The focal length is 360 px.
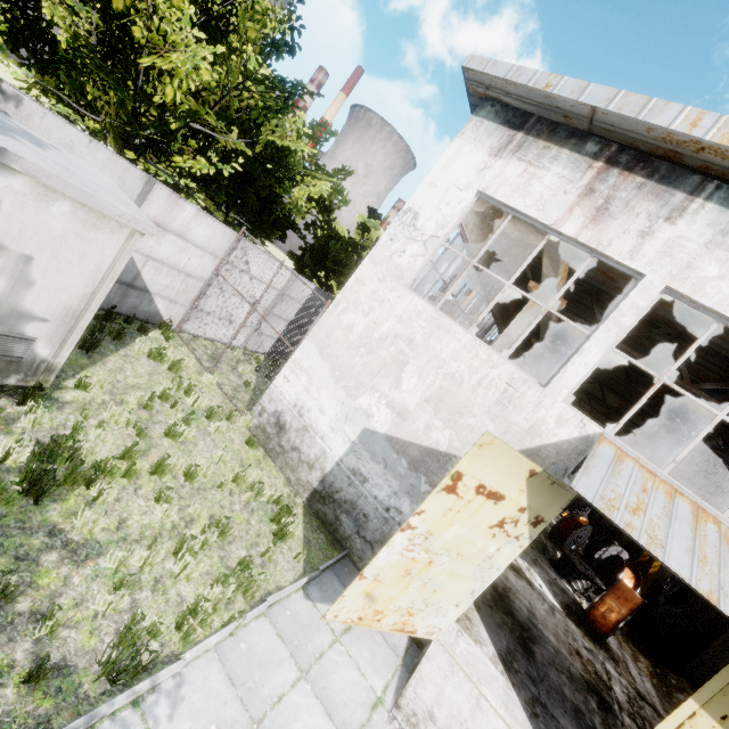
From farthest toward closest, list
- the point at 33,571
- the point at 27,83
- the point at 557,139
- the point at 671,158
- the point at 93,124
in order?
the point at 93,124, the point at 27,83, the point at 557,139, the point at 671,158, the point at 33,571

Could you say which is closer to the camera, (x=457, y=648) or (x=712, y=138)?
(x=712, y=138)

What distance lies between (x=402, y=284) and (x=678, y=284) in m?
5.03

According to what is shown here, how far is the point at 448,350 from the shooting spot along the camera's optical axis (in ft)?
25.4

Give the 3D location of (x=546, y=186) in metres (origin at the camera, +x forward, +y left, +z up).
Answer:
(7.44, -3.71, 3.64)

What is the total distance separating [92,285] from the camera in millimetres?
5750

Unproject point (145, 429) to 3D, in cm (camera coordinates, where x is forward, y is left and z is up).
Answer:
(714, 430, -128)

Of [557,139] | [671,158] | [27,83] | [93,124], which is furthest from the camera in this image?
[93,124]

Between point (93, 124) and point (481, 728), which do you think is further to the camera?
point (93, 124)

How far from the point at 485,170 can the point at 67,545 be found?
32.1 feet

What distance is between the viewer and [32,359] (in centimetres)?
582

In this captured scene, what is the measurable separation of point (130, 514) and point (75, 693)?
226 centimetres

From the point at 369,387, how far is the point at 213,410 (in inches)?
150

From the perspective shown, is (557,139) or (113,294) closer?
(557,139)

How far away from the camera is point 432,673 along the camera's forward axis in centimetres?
636

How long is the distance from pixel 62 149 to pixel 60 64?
13.5 ft

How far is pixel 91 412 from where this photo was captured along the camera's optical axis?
661cm

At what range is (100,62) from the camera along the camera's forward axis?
23.1 ft

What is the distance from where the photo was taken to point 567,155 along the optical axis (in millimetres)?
7355

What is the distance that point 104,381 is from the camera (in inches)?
285

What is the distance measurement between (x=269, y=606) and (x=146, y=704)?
2073mm

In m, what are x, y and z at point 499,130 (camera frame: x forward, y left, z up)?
(8.05, -2.98, 5.17)

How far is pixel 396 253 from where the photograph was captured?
28.3 ft
